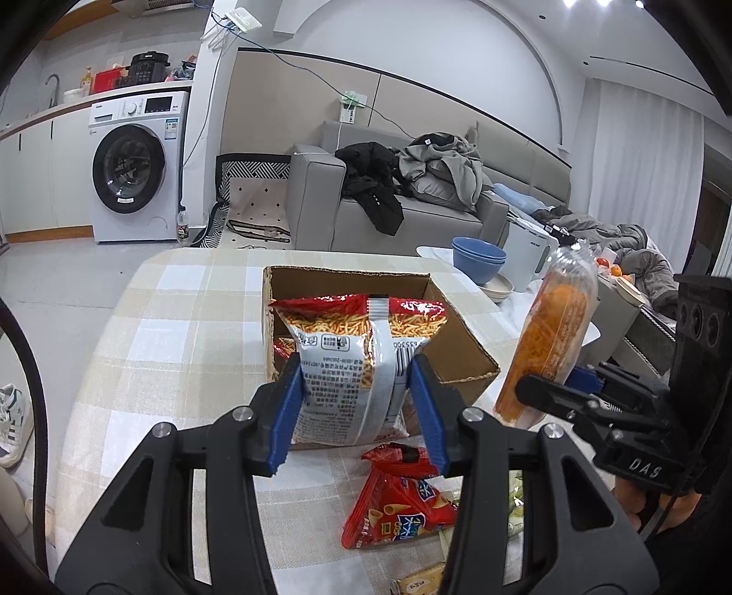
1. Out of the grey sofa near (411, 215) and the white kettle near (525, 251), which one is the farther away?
The grey sofa.
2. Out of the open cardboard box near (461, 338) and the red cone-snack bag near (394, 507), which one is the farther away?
The open cardboard box.
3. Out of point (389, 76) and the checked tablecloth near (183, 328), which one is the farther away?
Point (389, 76).
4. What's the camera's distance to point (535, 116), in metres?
2.892 m.
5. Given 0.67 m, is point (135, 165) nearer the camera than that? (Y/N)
N.
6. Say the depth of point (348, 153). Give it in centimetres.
192.0 cm.
